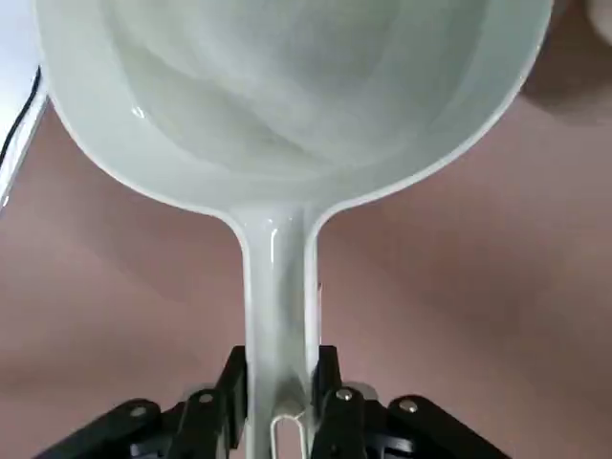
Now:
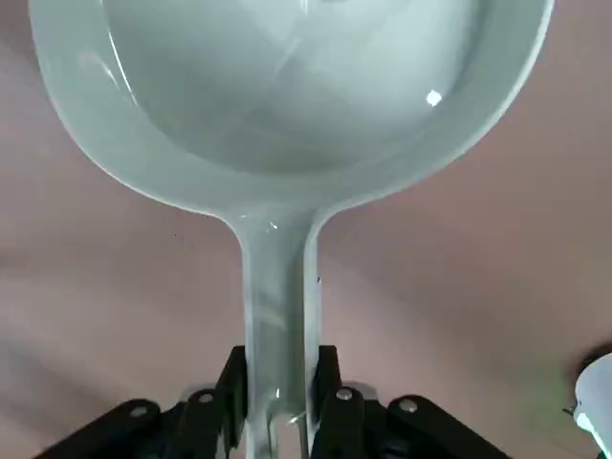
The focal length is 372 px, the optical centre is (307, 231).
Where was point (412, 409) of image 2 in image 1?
on the gripper
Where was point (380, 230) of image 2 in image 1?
[569, 309]
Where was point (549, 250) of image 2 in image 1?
out of view
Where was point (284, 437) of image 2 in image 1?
moved
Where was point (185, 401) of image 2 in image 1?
on the gripper
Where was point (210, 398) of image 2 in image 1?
on the gripper
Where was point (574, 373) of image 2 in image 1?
out of view
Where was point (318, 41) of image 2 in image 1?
out of view
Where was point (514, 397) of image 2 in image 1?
out of view
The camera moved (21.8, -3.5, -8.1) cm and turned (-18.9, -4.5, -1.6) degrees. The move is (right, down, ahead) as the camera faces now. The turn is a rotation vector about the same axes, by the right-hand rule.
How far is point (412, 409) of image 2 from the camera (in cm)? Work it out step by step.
Match in image 1: it moves with the camera, so can't triangulate
Depth by eye ≈ 9.8 cm
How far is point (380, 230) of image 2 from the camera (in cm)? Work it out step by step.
Match in image 1: (569, 309)
Lens distortion: small
Corrected for the turn = (569, 309) rotated by (18.9, 4.5, 1.6) degrees = (609, 194)
Disparity in x = 609 - 380 = 229 px
Pixels from centre = 609 - 307 = 302 px
Depth = (focal length · move right - pixels from centre · move ahead) / disparity = (372 · 21.8 - 302 · (-8.1)) / 229 = (8109.6 - (-2446.2)) / 229 = 10555.8 / 229 = 46.1 cm
